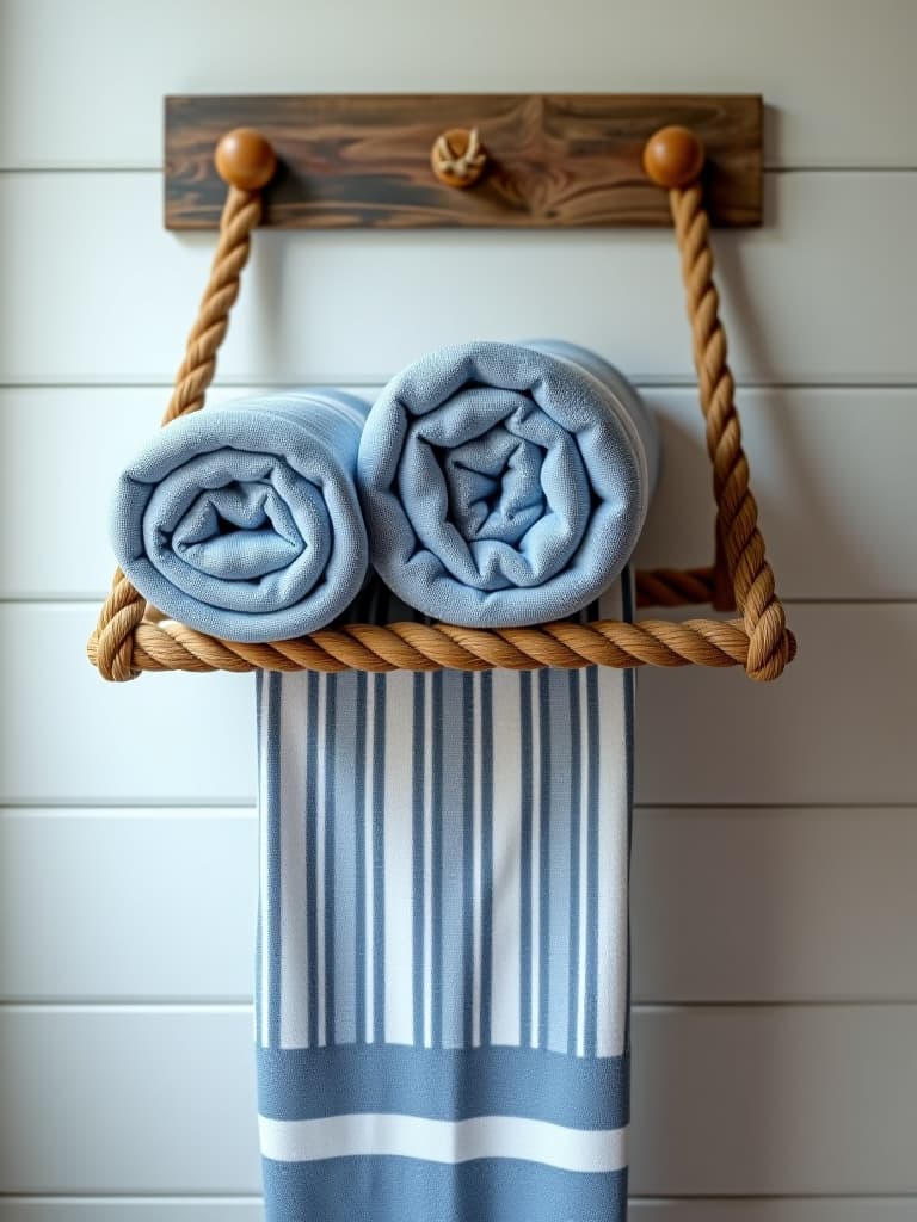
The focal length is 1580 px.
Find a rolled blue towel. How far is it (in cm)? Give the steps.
Location: (506, 481)
Endpoints: (371, 560), (641, 401)
Span in pixels = sqrt((641 - 371)^2 + (560 - 401)^2) = 313 px
Real span: about 20.0 cm
Distance from the camera = focal length * real span / span in pixels = 1580 * 20.0 / 313 = 101.0 cm
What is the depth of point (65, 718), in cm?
129.6
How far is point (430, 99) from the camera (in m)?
1.233
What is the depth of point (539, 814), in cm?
112.2
